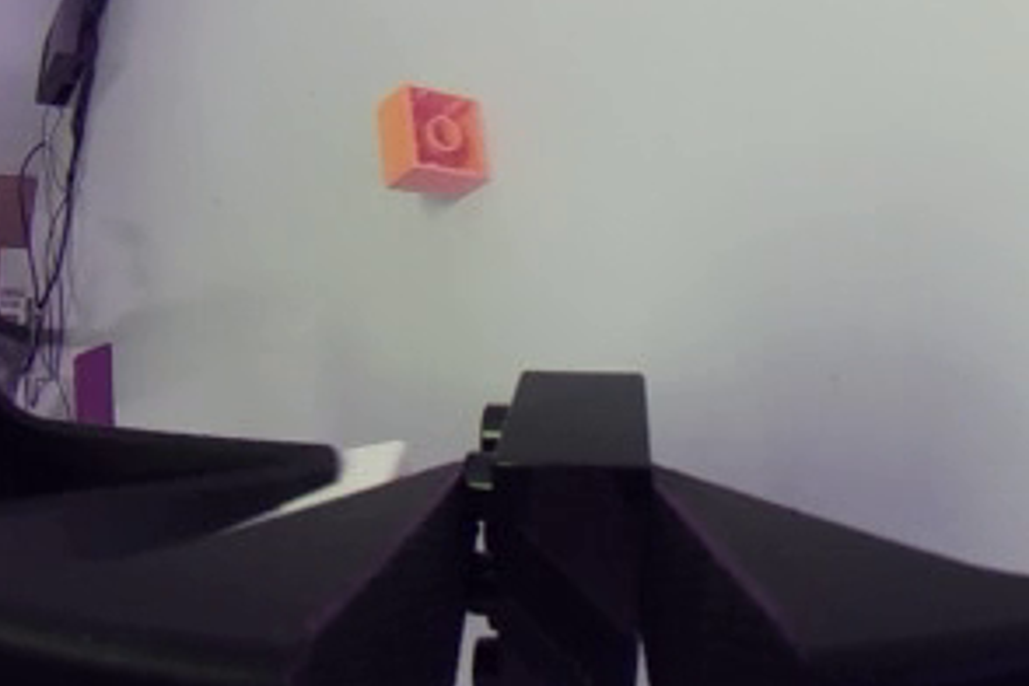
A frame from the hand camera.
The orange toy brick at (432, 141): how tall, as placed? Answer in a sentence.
The orange toy brick at (432, 141) stands 0.031 metres high.
